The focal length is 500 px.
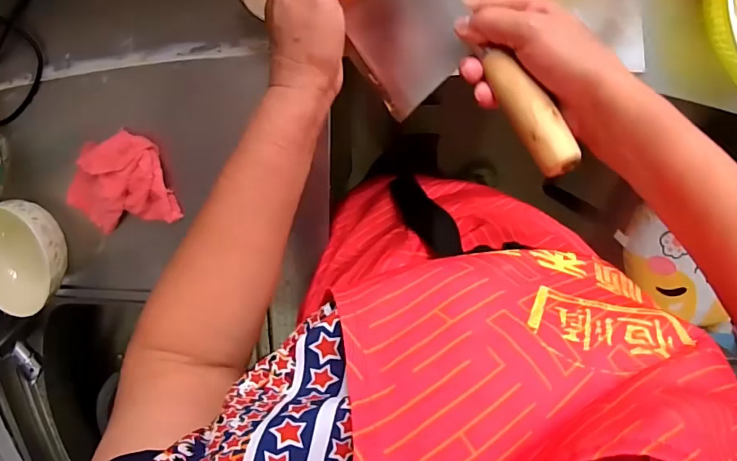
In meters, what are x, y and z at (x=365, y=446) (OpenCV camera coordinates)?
(-0.001, 0.078, 0.172)

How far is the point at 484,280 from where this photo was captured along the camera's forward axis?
0.248m

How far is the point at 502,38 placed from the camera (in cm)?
27.5

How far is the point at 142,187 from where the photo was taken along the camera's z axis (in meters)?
0.499

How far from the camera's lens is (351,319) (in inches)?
8.95

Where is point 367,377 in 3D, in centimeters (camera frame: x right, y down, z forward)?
(0.0, 6.0, 19.9)

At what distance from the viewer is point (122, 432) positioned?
23.6 cm

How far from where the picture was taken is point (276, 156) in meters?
0.321

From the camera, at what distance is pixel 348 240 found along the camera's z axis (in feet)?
1.760

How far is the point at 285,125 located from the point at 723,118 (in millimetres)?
468

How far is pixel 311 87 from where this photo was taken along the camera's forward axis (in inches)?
12.51

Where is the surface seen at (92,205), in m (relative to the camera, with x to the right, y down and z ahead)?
(-0.316, -0.037, 0.517)

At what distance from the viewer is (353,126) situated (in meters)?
1.259
